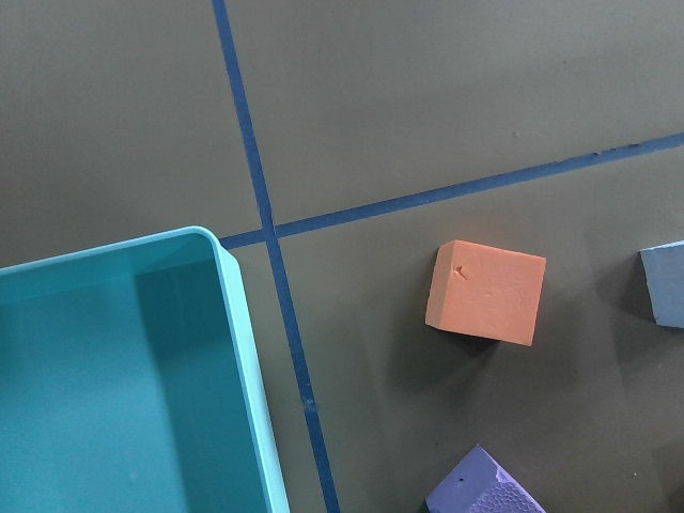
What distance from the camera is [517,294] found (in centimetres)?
33.3

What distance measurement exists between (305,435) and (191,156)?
23.5cm

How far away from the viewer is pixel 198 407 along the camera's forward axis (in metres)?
0.382

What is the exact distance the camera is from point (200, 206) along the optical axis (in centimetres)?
38.9

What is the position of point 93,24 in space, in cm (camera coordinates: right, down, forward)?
(-19.8, -18.7, 39.3)

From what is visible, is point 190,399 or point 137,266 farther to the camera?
point 190,399

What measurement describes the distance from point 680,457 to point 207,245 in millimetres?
396

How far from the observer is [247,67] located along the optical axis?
39.4cm

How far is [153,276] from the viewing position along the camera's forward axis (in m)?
0.385

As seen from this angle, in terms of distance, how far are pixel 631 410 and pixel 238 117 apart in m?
0.386

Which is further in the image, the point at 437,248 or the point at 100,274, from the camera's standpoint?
the point at 437,248

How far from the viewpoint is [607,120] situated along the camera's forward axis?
1.308ft

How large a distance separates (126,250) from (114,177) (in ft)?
0.402

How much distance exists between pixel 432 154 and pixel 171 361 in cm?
26.0

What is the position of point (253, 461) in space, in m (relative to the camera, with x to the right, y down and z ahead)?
(-0.068, 0.155, 0.381)

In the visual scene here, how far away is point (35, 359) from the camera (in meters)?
0.380

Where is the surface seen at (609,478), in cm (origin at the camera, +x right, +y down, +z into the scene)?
(20.9, 17.1, 38.7)

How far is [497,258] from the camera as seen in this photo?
33.4cm

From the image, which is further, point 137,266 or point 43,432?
point 43,432

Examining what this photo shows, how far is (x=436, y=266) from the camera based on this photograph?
0.382 metres

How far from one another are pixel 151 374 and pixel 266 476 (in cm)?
14.5
